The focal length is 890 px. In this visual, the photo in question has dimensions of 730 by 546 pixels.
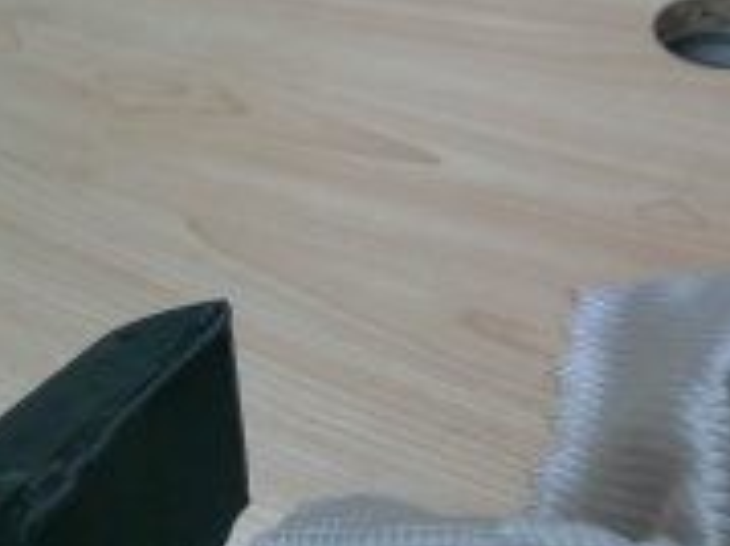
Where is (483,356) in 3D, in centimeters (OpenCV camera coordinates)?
(3.0, 2.1, 21.8)

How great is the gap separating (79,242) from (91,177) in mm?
28

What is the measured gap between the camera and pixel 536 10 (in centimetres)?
32.2

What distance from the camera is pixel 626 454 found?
17.4 centimetres

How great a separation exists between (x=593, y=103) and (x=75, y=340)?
16.6 cm

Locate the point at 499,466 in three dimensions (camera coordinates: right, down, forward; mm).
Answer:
(30, 44, 197)

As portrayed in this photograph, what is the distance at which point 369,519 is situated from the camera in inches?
7.41

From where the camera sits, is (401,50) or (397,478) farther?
(401,50)

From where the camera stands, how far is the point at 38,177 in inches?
11.63

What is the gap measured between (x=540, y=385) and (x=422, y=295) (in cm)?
4.3

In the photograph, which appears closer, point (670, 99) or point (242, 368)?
point (242, 368)

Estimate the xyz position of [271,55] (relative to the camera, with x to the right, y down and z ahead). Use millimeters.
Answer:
(-31, -76, 324)

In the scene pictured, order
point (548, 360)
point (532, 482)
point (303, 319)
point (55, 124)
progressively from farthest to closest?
point (55, 124) → point (303, 319) → point (548, 360) → point (532, 482)

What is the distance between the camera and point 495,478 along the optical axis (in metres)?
0.195

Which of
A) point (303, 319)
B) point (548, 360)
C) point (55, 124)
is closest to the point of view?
point (548, 360)

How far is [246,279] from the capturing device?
25.1cm

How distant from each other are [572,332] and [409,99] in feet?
0.373

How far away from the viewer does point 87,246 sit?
269 millimetres

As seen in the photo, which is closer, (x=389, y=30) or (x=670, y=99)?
(x=670, y=99)

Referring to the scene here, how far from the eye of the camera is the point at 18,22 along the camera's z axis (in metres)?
0.362

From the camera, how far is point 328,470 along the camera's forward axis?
0.205 metres

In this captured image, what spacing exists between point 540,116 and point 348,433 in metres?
0.126

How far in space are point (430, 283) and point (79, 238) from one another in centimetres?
10.3
